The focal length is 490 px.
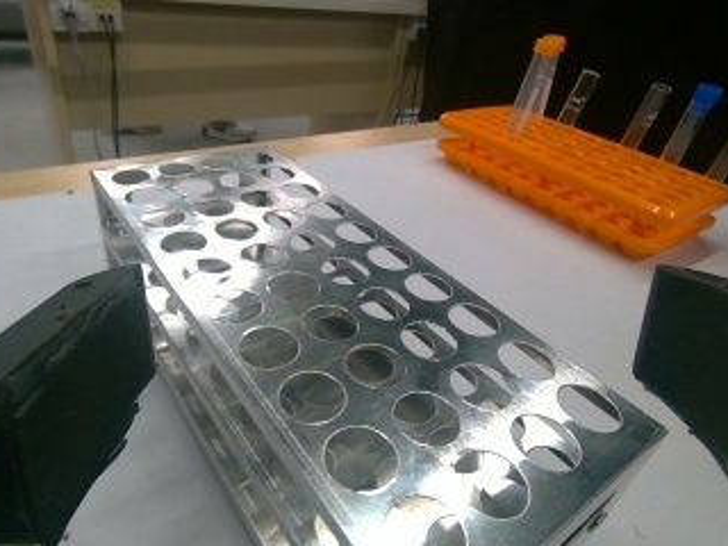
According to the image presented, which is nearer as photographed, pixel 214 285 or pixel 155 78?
pixel 214 285

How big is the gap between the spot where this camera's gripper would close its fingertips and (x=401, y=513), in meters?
0.048

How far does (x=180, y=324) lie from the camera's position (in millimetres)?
178

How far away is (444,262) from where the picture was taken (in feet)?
1.166

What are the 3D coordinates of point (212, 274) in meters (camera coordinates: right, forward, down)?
(-0.056, 0.178, 0.000)

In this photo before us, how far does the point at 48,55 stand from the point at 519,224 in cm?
138.3

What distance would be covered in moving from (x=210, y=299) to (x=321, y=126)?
78.49 inches

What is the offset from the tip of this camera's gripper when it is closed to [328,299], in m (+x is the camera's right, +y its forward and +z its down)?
(-0.018, 0.063, 0.003)

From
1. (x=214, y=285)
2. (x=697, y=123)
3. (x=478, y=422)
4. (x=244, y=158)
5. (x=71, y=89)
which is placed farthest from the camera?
(x=71, y=89)

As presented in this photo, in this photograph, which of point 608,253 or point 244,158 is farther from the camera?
point 608,253

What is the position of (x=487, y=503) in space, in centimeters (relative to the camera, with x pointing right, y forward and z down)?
(2.9, 11.7, 5.4)

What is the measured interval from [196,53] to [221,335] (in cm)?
153.9

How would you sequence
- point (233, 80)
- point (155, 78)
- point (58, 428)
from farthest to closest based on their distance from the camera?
1. point (233, 80)
2. point (155, 78)
3. point (58, 428)

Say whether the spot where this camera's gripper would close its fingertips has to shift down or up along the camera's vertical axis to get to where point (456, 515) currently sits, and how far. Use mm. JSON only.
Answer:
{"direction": "down", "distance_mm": 49}

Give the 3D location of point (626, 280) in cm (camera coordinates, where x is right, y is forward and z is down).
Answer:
(19.2, 37.1, 0.6)

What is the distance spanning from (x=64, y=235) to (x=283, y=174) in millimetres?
162

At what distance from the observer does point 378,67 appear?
1.821 metres

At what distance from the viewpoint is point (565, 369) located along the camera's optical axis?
16.4 centimetres

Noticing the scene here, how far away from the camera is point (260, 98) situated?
5.385ft

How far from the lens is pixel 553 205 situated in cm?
43.5

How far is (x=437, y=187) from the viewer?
471 mm

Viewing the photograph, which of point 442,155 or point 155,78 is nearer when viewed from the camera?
point 442,155

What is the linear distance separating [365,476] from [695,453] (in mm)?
201

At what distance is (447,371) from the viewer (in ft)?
0.504

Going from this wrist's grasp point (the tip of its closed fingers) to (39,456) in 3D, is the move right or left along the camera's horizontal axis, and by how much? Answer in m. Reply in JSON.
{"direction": "left", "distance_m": 0.044}

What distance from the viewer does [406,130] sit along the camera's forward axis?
2.198 ft

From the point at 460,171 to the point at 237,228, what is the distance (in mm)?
352
